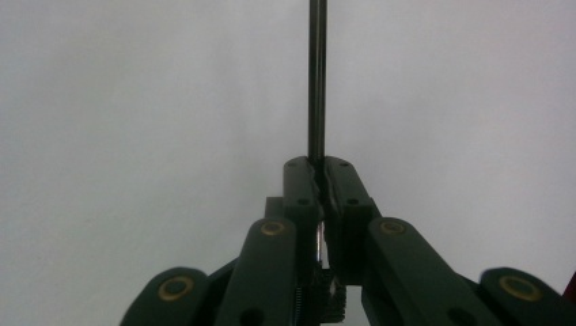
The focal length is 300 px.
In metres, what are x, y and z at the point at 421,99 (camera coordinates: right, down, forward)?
(0.067, -0.032, 0.147)

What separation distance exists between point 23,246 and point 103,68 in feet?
0.25

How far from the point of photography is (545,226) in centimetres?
15.3

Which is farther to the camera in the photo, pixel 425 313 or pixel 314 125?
pixel 314 125

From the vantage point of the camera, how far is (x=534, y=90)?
0.16 meters

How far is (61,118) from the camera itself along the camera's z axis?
0.384ft

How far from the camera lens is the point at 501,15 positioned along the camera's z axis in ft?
0.53

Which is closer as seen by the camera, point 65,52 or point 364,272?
point 364,272

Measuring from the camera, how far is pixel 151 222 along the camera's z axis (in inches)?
4.71

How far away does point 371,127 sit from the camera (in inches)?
5.56

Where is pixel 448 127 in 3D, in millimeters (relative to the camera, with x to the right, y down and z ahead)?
(81, -18, 149)

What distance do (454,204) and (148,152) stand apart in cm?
14.4

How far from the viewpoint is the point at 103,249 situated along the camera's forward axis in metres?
0.12

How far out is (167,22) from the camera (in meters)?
0.13

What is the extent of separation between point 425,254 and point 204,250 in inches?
3.51

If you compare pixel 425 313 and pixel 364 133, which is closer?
pixel 425 313

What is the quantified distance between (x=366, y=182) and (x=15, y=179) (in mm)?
143

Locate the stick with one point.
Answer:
[317, 82]
